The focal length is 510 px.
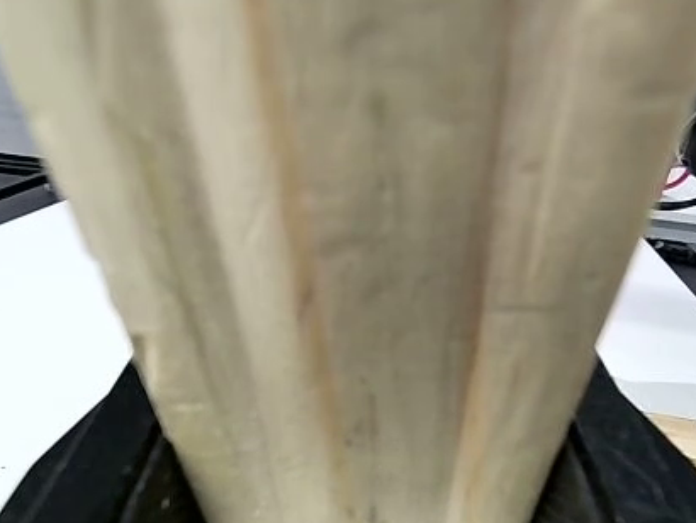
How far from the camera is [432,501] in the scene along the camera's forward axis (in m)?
0.060

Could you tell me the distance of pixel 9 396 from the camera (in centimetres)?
29.7

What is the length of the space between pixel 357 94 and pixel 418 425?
0.034 m

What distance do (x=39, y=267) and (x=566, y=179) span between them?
0.477m

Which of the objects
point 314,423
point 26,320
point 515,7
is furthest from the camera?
point 26,320

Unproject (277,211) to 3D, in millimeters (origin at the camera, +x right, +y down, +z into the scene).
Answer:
(-6, -4, 42)

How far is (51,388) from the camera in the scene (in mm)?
307

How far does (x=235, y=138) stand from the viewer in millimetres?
39

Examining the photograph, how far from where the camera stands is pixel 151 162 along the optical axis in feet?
0.135

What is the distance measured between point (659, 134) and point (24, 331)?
0.398 metres

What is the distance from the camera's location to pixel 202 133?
3.9 centimetres

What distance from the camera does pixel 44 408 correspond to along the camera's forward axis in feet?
0.958

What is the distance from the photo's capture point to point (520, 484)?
0.058m

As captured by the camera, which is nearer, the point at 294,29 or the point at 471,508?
the point at 294,29

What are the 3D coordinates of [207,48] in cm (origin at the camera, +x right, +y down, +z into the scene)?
(-1.0, -1.5, 3.6)

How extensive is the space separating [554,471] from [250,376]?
0.124 feet

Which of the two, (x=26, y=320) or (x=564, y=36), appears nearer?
(x=564, y=36)

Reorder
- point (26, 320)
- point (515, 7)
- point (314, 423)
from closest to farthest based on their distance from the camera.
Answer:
point (515, 7)
point (314, 423)
point (26, 320)

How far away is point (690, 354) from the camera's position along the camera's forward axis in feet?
1.329

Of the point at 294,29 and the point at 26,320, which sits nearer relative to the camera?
the point at 294,29

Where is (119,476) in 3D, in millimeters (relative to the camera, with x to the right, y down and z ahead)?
(-24, 23, 57)

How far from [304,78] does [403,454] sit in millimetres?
40
